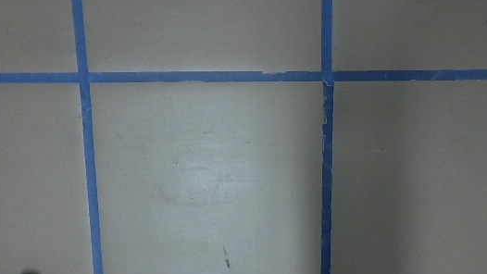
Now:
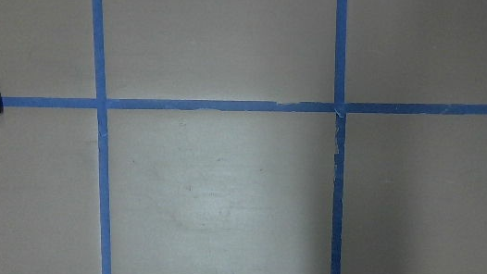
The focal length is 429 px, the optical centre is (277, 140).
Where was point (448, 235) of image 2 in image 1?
[439, 203]
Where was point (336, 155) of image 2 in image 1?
[324, 126]
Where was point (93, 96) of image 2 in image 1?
[75, 70]
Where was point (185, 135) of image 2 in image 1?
[170, 108]
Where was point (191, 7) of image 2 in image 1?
out of view
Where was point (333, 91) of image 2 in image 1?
[320, 59]
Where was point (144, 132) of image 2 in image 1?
[129, 106]
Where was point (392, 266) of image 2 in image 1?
[383, 235]
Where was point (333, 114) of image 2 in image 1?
[321, 83]
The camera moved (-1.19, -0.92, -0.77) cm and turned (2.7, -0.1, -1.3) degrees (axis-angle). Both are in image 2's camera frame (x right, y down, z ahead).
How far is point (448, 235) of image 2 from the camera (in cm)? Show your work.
Match in image 1: (439, 203)
Lens distortion: small
With the camera's turn undone = (439, 203) rotated by (-2.7, 0.1, 1.3) degrees = (439, 228)
Shift in x = 439 - 448 = -9 px, too small to triangulate
Estimated depth ≈ 44.0 cm
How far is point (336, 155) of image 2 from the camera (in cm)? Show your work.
Match in image 1: (324, 126)
Lens distortion: small
With the camera's turn undone = (324, 126) rotated by (-2.7, 0.1, 1.3) degrees = (325, 147)
Shift in x = 325 - 336 = -11 px
Pixels from centre = 325 - 277 = 48 px
Depth = (focal length · move right - pixels from centre · move ahead) / shift = (429 · (-1.19) - 48 · (-0.77)) / (-11) = (-510.51 - (-36.96)) / (-11) = -473.55 / (-11) = 43.1 cm
